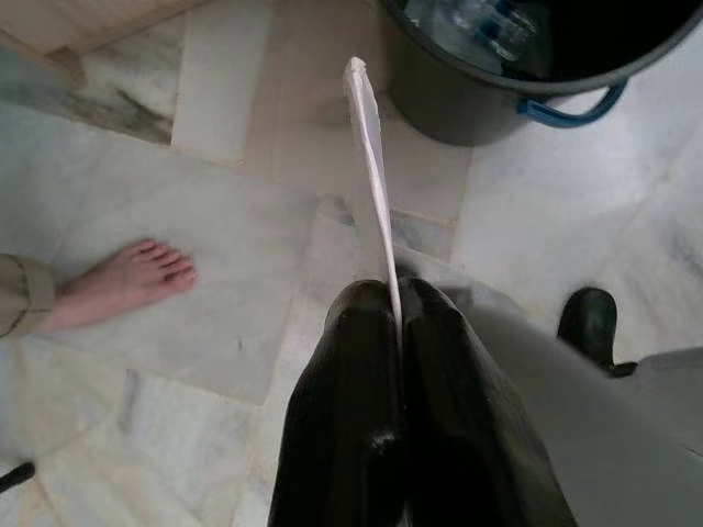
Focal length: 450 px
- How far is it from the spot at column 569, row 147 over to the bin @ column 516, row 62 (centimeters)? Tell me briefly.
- approx 14.0 centimeters
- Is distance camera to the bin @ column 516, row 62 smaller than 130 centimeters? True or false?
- True.
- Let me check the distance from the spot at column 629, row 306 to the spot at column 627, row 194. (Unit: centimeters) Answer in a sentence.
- It comes to 15.5 centimeters.
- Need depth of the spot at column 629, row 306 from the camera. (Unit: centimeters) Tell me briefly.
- Roughly 61.0 centimeters.
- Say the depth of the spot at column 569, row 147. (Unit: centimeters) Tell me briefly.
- 61.6 centimeters or so.
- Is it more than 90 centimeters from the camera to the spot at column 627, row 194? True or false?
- False.
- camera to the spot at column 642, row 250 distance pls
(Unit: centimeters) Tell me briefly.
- Maybe 61.1 centimeters.
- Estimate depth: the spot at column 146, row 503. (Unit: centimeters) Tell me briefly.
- Somewhere near 65.3 centimeters.
